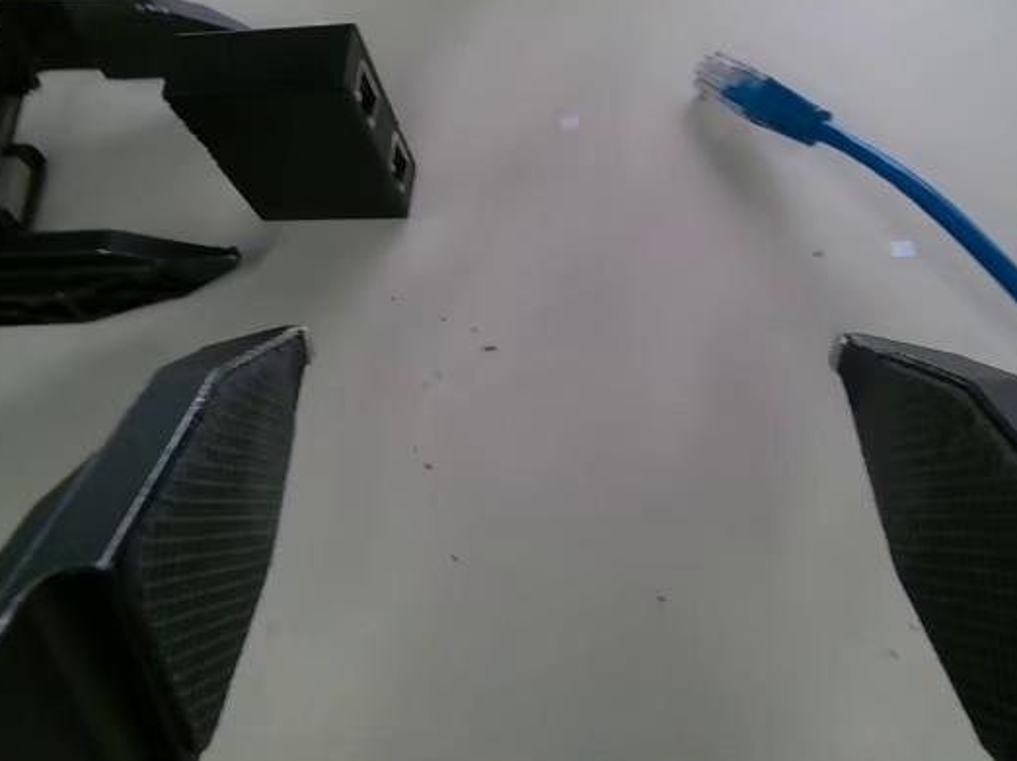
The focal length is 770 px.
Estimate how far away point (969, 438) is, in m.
0.072
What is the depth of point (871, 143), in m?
0.198
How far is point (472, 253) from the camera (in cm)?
20.6
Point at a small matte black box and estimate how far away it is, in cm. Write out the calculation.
Position in the image: (289, 108)
Opposite edges: (188, 126), (397, 120)
Size in the image = √((397 - 188)² + (126 - 120)²) = 209 px
Actual size ≈ 5.0 cm
Distance = focal length × actual size / size in the image = 770 × 5.0 / 209 = 18.4 cm
